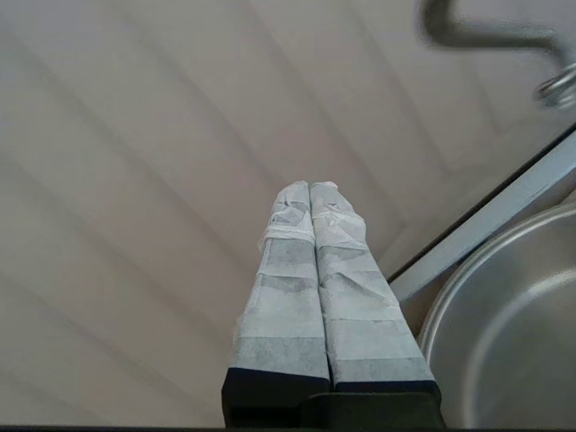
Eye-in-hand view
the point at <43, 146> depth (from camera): 12 in
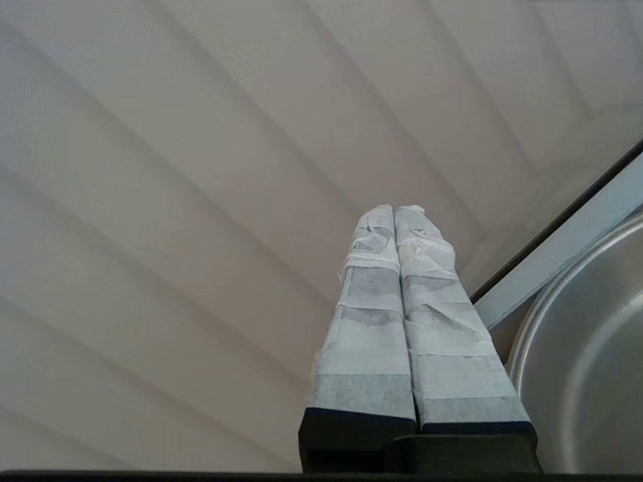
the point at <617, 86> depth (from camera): 15 in
